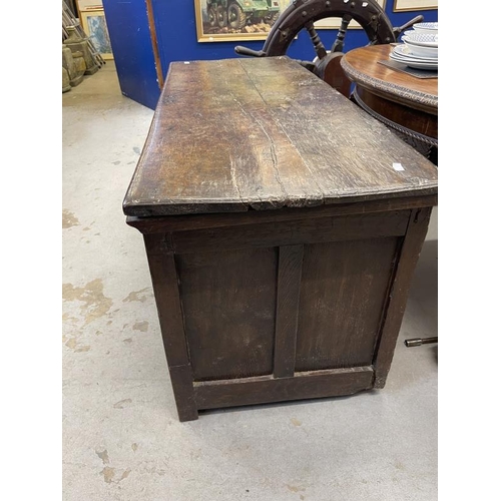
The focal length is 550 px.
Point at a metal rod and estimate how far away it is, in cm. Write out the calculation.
Pixel: (420, 342)
Edges: (405, 343), (437, 339)
Size in pixels = √((437 − 405)² + (343 − 339)²) = 32 px
Physical size ≈ 11.5 cm
Depth = focal length × physical size / size in pixels = 550 × 11.5 / 32 = 197.7 cm
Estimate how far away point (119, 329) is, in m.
2.08
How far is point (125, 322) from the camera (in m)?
2.11
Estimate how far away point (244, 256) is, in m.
1.44
